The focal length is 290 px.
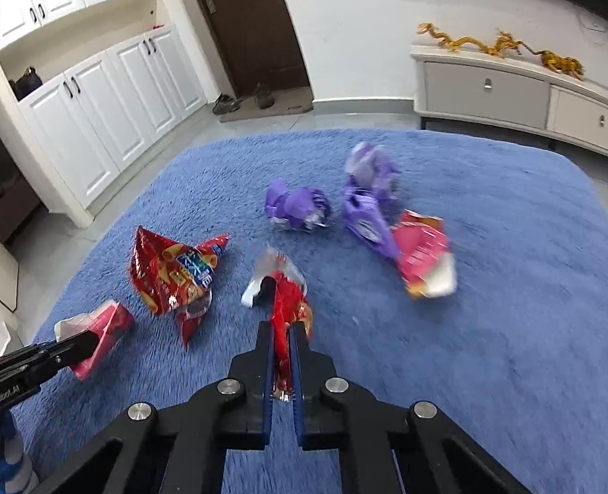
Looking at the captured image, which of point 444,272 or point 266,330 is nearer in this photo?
point 266,330

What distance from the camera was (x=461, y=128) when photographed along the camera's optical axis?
114.1cm

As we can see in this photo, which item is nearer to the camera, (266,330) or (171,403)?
(266,330)

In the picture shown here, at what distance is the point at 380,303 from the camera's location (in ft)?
0.570

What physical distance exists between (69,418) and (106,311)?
0.109 metres

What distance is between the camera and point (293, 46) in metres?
1.786

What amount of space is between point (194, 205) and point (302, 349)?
258 millimetres

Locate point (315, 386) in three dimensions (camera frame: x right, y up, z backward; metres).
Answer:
(0.004, -0.040, -0.076)

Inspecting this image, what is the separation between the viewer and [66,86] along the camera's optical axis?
1.049m

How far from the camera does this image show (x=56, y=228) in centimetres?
162.6

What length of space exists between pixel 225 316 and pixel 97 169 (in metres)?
1.822

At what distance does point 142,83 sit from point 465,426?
2.274 metres

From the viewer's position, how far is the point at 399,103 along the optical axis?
4.427 feet

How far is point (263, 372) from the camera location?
0.082 m

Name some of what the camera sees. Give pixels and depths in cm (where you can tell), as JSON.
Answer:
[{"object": "red wrapper", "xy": [284, 301]}, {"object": "rug", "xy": [517, 330], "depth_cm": 13.5}]

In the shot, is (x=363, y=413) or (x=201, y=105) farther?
(x=201, y=105)

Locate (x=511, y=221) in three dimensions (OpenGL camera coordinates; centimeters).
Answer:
(17.0, 2.2, -18.9)

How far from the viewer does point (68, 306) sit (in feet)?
0.804
